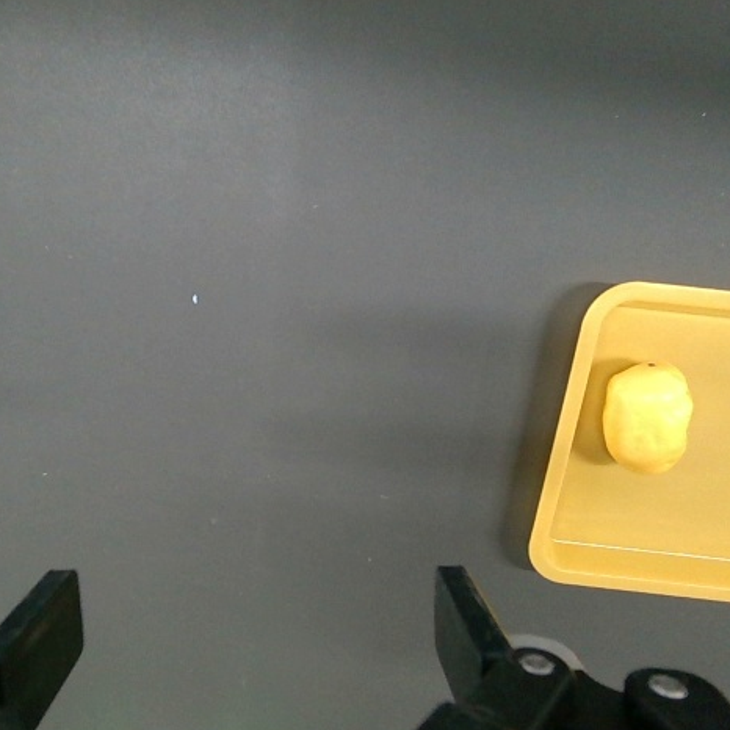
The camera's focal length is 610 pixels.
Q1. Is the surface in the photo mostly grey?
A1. Yes, the surface is mostly grey.

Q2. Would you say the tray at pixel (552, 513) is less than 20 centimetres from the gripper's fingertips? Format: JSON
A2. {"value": false}

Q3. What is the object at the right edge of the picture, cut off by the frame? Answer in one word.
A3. Tray

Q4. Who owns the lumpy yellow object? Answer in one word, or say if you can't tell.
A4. Unknown

